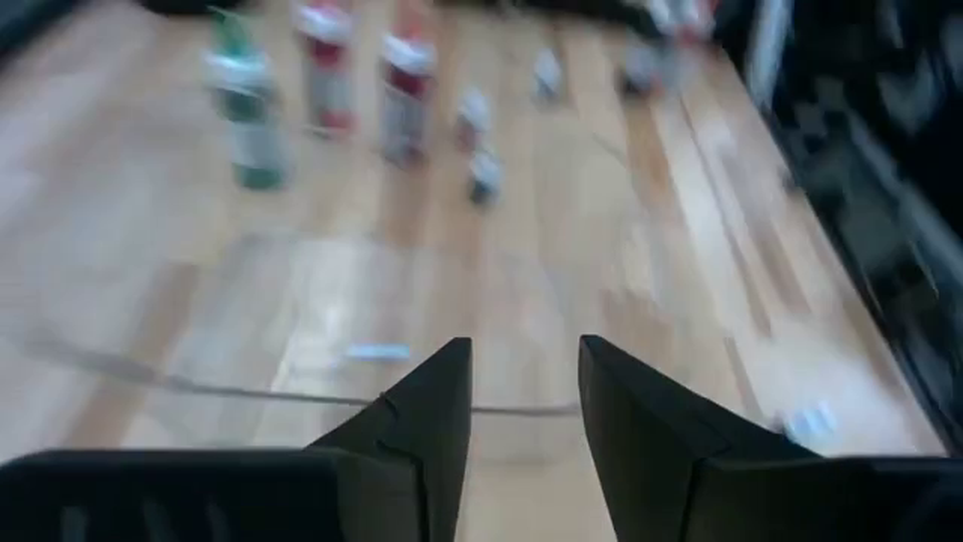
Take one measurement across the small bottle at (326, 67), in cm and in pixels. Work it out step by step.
Actual span ≈ 3.2 cm
Opposite edges: (304, 67), (348, 67)
Span in the image = 348 − 304 = 44 px
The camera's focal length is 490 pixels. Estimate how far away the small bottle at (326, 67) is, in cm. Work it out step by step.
Depth = focal length × actual span / span in the image = 490 × 3.2 / 44 = 35.6 cm
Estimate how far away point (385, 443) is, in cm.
6.2
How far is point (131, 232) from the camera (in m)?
0.319
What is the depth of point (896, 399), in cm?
35.3
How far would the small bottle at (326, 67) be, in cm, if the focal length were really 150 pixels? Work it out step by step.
Depth = focal length × actual span / span in the image = 150 × 3.2 / 44 = 10.9 cm
